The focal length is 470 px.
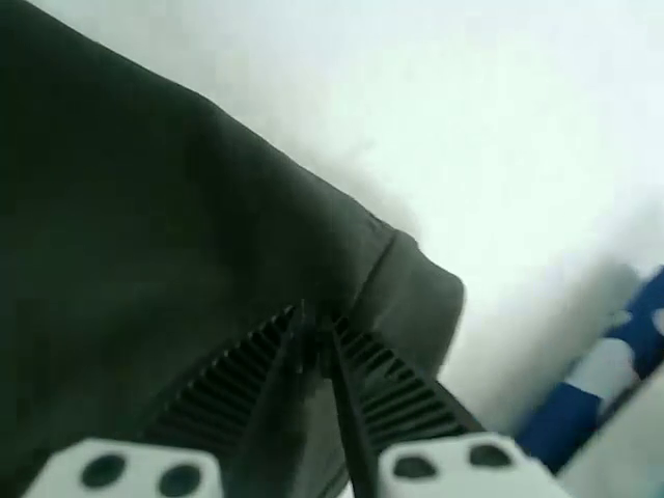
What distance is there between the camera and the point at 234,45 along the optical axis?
0.147m

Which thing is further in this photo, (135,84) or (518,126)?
(518,126)

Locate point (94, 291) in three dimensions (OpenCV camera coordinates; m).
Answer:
(-0.073, 0.012, 0.138)

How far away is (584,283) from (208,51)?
152 millimetres

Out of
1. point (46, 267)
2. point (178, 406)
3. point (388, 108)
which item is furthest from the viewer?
point (388, 108)

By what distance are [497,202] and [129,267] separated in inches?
4.82

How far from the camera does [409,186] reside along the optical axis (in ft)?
0.521

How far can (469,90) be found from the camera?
0.162 meters

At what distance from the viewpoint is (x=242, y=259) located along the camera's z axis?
14.4 centimetres

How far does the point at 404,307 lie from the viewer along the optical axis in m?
0.145

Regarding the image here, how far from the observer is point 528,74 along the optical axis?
0.166 m

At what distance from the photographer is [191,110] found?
139mm

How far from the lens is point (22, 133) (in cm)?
13.2

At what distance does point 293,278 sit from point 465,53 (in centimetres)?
9.7

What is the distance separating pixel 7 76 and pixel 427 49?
127 millimetres

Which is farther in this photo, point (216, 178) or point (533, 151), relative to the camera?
point (533, 151)

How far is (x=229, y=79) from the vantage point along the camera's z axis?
0.147m

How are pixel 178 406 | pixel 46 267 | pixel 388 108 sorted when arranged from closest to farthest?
pixel 178 406, pixel 46 267, pixel 388 108

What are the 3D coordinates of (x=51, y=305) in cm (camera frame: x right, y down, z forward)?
(-8.4, 1.6, 13.5)

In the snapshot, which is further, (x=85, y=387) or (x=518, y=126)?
(x=518, y=126)

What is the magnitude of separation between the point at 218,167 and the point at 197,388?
0.071 metres

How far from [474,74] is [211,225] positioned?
0.103 m

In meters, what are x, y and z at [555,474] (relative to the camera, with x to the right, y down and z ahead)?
(0.068, 0.072, 0.150)
